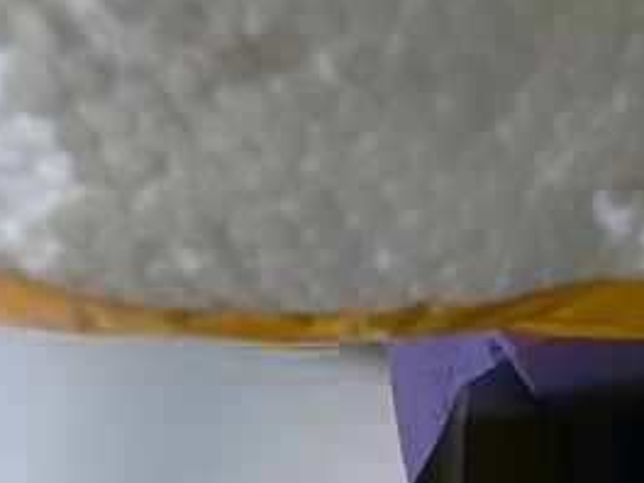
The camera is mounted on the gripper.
Work out how far the surface at (115, 6) is from the camera's viewpoint. In mm, please. Answer in a sentence. -> From the viewpoint of this photo, the surface at (115, 6) is 54 mm away.
Order the surface at (596, 401) and the surface at (606, 37) by distance to the camera: which is closest? Answer in a sentence. -> The surface at (596, 401) and the surface at (606, 37) differ in depth, and the closer of them is the surface at (606, 37).
Out of the surface at (515, 393) and the surface at (250, 13), which one is the farther away? Answer in a sentence. -> Of the surface at (515, 393) and the surface at (250, 13), the one sitting further away is the surface at (515, 393).
Please report the distance between the lens and the surface at (384, 323). In mm, please. Tell me briefly. -> The surface at (384, 323) is at a depth of 61 mm.
Using depth, how far is the surface at (623, 418) from the surface at (250, 13) (mm)? Answer in a sentence. -> In the real scene, the surface at (623, 418) and the surface at (250, 13) are separated by 46 mm, point to point.
Estimate how far from the lens the surface at (623, 418) is. In mm, please. Answer in a sentence. -> The surface at (623, 418) appears at a camera distance of 77 mm.
